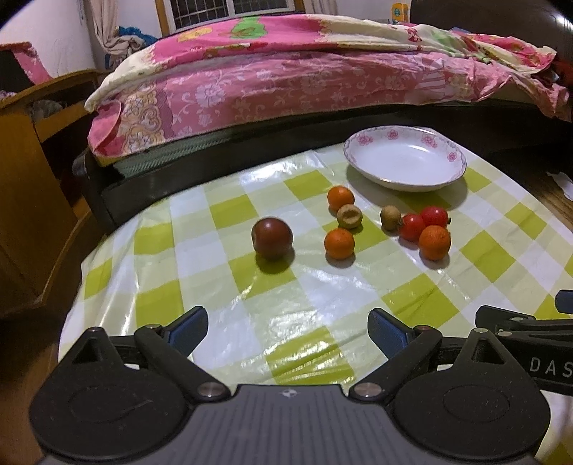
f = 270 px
the dark red plum-like fruit real width (m)	0.04
